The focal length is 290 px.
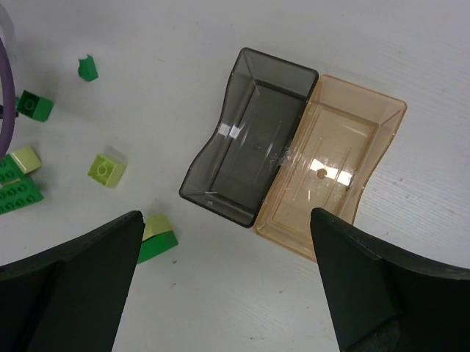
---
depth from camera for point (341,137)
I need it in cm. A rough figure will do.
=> 32
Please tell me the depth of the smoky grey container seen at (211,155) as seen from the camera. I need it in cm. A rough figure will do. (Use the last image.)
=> 32
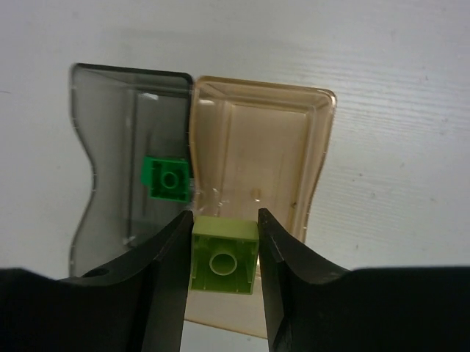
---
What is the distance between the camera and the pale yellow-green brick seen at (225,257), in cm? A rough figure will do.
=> 13
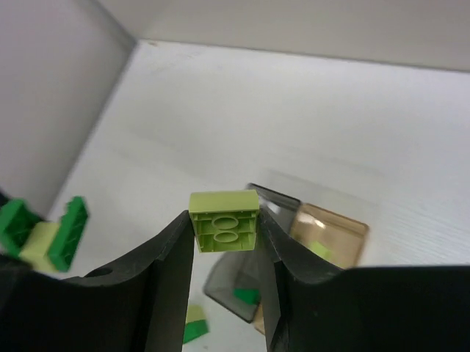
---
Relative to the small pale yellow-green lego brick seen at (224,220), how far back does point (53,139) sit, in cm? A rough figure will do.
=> 60
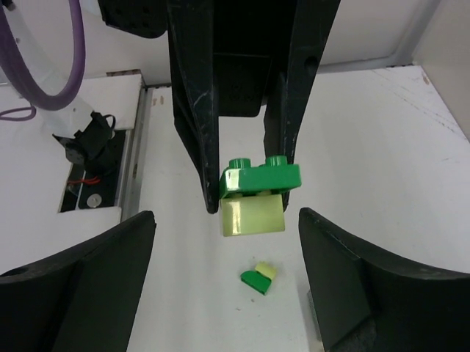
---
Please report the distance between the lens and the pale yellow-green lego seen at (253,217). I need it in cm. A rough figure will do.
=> 15
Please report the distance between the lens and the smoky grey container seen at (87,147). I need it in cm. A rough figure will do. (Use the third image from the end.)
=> 20
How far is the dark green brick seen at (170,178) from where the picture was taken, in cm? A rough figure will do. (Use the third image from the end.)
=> 23
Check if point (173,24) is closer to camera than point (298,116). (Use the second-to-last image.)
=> No.
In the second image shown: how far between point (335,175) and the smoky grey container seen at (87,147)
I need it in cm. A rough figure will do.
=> 18
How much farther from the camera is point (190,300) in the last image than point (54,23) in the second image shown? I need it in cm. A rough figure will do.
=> 24
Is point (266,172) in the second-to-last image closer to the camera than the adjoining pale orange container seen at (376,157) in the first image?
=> No.
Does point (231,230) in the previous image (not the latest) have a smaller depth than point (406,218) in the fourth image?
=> Yes.
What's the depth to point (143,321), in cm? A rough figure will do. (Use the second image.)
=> 7
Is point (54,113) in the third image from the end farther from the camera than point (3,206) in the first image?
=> No.
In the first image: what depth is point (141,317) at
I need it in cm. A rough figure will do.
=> 35
